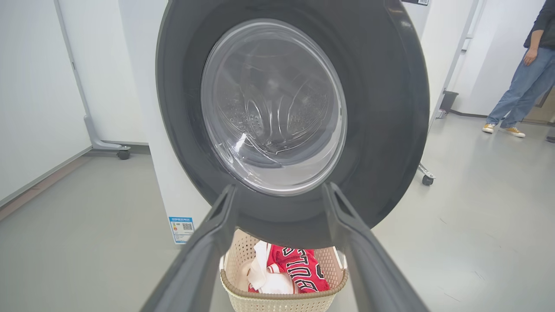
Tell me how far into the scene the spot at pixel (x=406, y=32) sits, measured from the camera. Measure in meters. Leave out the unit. 0.222
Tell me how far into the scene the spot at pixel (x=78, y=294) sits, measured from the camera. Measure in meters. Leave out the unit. 0.449
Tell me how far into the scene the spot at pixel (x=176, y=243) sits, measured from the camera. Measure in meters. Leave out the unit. 0.634
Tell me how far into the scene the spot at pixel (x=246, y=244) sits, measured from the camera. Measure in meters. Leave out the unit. 0.561
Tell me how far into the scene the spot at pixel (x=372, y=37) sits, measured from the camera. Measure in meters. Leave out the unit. 0.238
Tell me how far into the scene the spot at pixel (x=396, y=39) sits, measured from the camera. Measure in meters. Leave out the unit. 0.229
